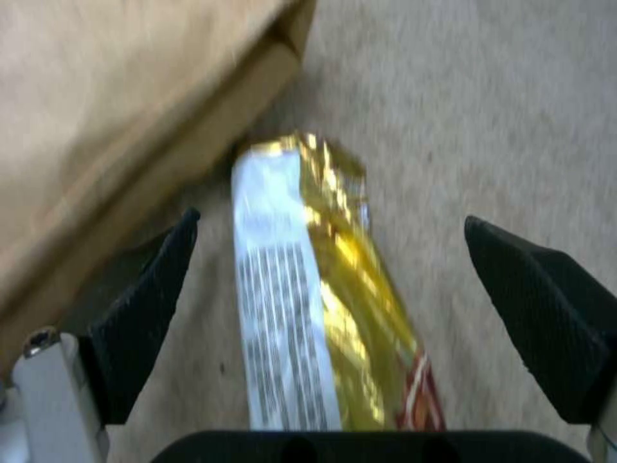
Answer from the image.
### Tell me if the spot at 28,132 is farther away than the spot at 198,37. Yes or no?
no

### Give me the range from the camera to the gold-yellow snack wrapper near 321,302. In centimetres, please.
11.2cm

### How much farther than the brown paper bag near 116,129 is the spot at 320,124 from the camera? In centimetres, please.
9.4cm

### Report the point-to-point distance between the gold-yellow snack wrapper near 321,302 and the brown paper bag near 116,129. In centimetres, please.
8.1cm

